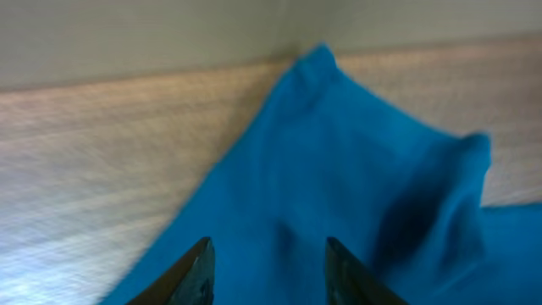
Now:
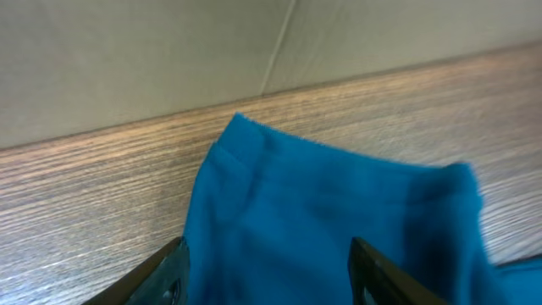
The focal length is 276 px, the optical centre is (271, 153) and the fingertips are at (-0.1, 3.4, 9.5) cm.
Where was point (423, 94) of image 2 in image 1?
[413, 72]
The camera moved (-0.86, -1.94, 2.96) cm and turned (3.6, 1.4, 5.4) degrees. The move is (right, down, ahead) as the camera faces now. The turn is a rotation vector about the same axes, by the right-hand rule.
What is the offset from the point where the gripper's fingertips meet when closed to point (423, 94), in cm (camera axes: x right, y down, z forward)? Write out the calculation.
Same point in image 1: (413, 72)
Lens distortion: small
Without the rotation = (413, 72) rotated by (-3.6, -1.4, -5.4) degrees = (395, 79)
Shift in x = 395 − 423 = -28 px
Pixels from centre = 395 − 271 = 124 px
Depth = (focal length × move right − pixels from centre × move ahead) ÷ shift = (276 × (-0.86) − 124 × 2.96) ÷ (-28) = (-237.36 − 367.04) ÷ (-28) = -604.4 ÷ (-28) = 21.6 cm
Right of the camera = (x − centre x) × depth ÷ focal length = (423 − 271) × 21.6 ÷ 276 = 11.9 cm
Down from the camera = (y − centre y) × depth ÷ focal length = (94 − 153) × 21.6 ÷ 276 = -4.6 cm
From the fingertips = (right, down, depth) − fingertips = (11.9, -4.6, 21.6) − (-0.1, 3.4, 9.5) = (12.0, -8.0, 12.1) cm
If I closed now, would that point be between the fingertips? no
